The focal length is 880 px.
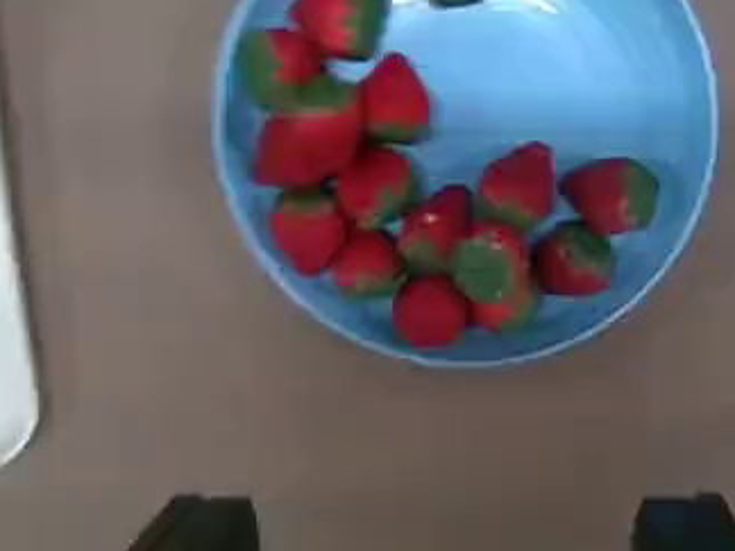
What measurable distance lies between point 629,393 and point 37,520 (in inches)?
11.40

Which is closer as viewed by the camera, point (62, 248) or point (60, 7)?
point (60, 7)

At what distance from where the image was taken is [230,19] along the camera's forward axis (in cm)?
36.5

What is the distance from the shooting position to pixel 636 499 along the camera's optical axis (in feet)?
1.365

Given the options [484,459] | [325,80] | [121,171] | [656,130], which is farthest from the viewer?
[484,459]

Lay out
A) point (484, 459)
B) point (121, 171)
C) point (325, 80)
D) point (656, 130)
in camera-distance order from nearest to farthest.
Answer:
point (325, 80) < point (656, 130) < point (121, 171) < point (484, 459)

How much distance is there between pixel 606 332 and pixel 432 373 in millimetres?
82

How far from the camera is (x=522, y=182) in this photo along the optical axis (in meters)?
0.345

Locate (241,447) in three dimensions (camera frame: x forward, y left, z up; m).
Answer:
(0.429, 0.057, -0.081)

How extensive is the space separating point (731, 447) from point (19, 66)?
0.358m

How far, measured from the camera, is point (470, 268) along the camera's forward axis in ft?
1.094

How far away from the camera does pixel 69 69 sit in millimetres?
380

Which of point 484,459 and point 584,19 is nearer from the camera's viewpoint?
point 584,19

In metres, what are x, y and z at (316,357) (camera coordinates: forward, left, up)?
(0.410, 0.022, -0.037)

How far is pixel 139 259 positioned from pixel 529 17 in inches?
7.83

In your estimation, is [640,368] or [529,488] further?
[529,488]

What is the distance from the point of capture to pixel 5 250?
402 millimetres

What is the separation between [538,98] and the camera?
356 millimetres

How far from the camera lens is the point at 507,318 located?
360 millimetres

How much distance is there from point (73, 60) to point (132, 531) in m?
0.223

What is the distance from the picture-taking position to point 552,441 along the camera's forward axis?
0.411 m

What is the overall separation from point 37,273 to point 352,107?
174 millimetres

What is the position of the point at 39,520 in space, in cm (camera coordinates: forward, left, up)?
(45.4, 15.4, -11.7)
